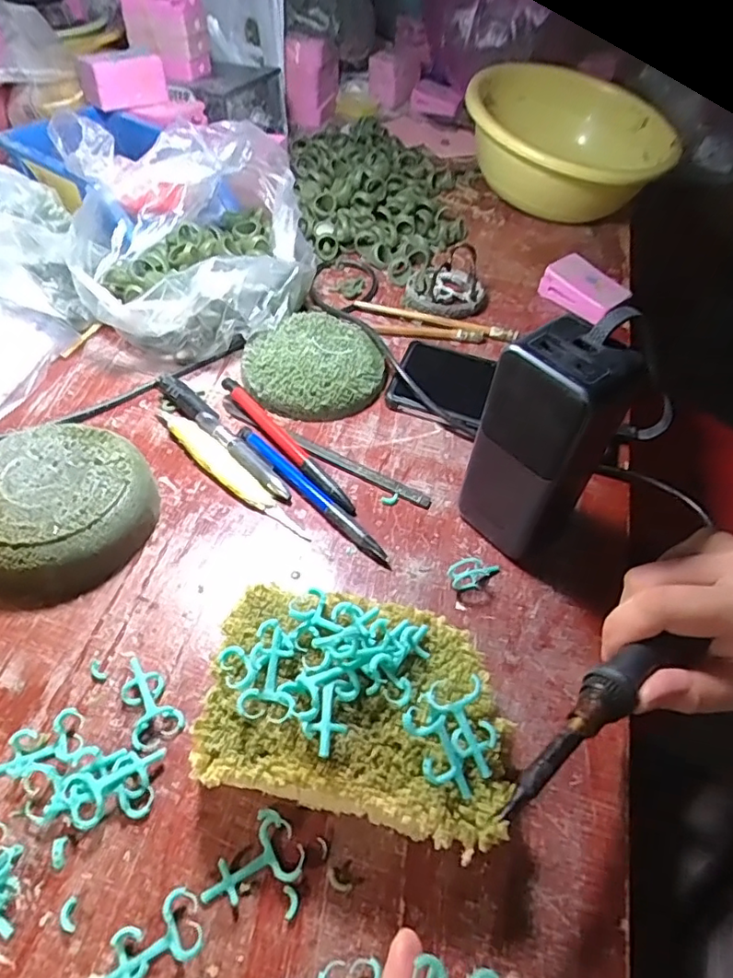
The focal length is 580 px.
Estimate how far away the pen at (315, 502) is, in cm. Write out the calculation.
Opposite edges: (240, 430), (389, 565)
Actual size across the line of sight ≈ 12.8 cm
Size in the image = sqrt((389 - 240)^2 + (565 - 430)^2) = 201 px
Depth = focal length * actual size / size in the image = 580 * 12.8 / 201 = 36.9 cm
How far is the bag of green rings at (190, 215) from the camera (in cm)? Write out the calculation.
Opposite edges: (65, 255), (315, 255)
Actual size across the line of sight ≈ 20.4 cm
Size in the image = 315 - 65 = 250 px
Depth = focal length * actual size / size in the image = 580 * 20.4 / 250 = 47.3 cm
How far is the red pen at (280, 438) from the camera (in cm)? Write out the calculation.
Opposite edges: (222, 380), (355, 514)
Actual size across the line of sight ≈ 12.8 cm
Size in the image = sqrt((355 - 222)^2 + (514 - 380)^2) = 189 px
Depth = focal length * actual size / size in the image = 580 * 12.8 / 189 = 39.3 cm
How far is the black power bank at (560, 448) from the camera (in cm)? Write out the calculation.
Opposite edges: (627, 306), (497, 549)
Actual size across the line of sight ≈ 15.1 cm
Size in the image = sqrt((627 - 497)^2 + (549 - 306)^2) = 276 px
Depth = focal length * actual size / size in the image = 580 * 15.1 / 276 = 31.7 cm
